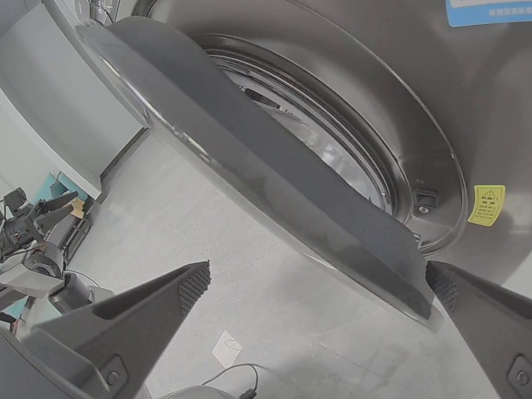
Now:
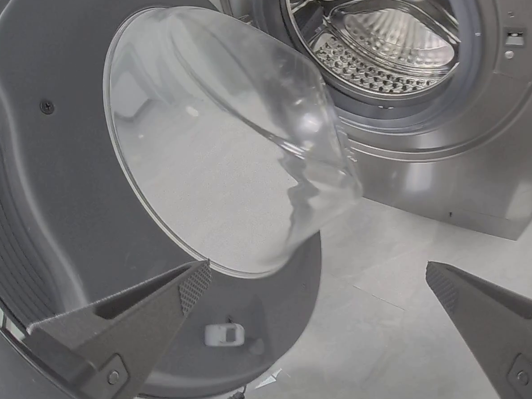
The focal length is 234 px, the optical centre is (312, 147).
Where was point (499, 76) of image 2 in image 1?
[415, 223]
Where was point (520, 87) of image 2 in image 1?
[439, 235]
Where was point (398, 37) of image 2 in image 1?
hidden
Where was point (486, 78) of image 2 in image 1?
[402, 221]
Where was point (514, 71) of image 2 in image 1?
[429, 224]
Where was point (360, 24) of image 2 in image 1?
hidden
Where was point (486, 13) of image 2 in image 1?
[389, 177]
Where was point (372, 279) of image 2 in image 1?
[338, 339]
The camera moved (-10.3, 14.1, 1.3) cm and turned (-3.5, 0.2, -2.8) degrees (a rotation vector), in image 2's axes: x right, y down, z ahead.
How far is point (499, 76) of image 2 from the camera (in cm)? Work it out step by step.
Match in image 1: (415, 223)
Lens distortion: too large to triangulate
Estimated depth ≈ 20.1 cm
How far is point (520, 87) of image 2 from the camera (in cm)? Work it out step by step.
Match in image 1: (439, 235)
Lens distortion: too large to triangulate
Estimated depth ≈ 19.1 cm
